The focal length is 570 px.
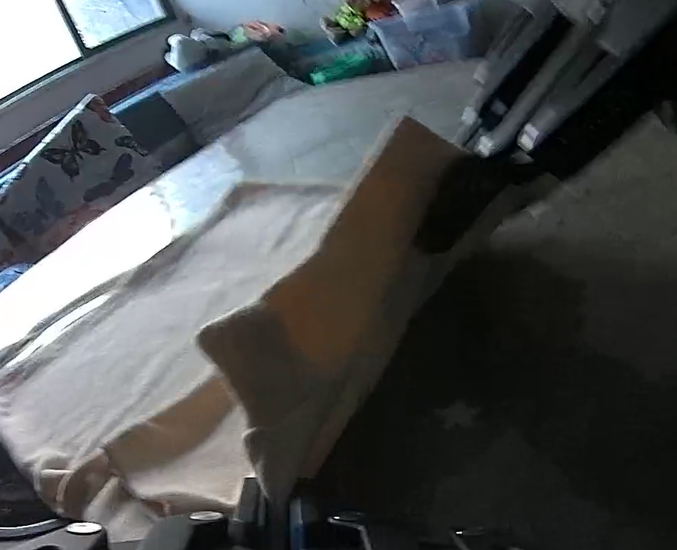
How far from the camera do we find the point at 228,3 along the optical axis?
9.792 ft

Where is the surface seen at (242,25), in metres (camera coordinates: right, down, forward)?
(-0.492, -1.396, 2.859)

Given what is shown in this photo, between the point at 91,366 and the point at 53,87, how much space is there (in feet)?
9.483

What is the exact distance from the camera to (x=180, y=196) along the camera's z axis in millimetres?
584

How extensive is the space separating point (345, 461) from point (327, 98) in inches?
25.73

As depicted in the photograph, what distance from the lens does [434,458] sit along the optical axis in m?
0.179

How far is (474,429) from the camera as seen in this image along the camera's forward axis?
0.185 metres

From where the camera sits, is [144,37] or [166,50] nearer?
[166,50]

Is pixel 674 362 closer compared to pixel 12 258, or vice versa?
pixel 674 362

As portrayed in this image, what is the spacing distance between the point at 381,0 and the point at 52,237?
177.9 centimetres

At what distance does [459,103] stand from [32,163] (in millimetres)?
1826

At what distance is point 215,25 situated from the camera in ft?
10.321

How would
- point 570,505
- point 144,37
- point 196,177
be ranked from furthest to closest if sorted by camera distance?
1. point 144,37
2. point 196,177
3. point 570,505

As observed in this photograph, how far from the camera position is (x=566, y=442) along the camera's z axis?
166mm

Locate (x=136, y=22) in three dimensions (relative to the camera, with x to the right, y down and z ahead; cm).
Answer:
(-120.1, -162.5, 310.1)

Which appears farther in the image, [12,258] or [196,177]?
[12,258]

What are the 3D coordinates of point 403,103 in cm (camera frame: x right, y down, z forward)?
(7.3, -19.1, 60.0)

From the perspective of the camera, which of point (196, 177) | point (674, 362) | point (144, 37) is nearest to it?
point (674, 362)

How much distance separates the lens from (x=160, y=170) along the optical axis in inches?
85.24

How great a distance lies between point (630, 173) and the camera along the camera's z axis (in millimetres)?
308

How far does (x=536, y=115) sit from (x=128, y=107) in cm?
236.5

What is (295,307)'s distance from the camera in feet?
0.518

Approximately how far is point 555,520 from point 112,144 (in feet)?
7.238
